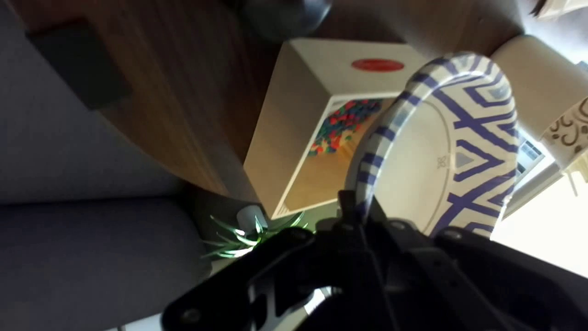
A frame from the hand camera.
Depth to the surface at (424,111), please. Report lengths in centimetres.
The depth is 19.2 centimetres.
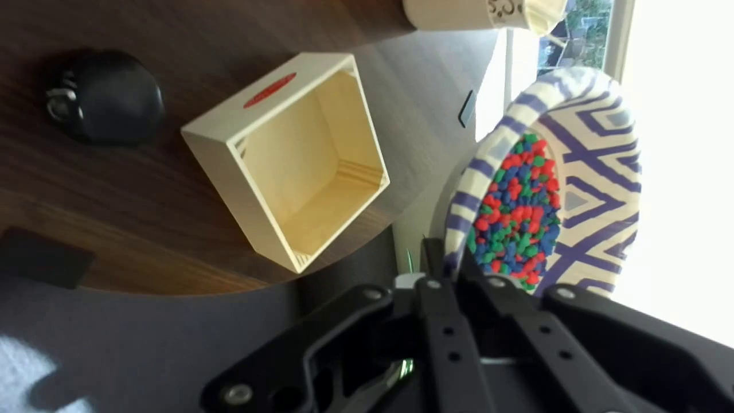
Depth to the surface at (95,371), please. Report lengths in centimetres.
The depth is 85.6 centimetres.
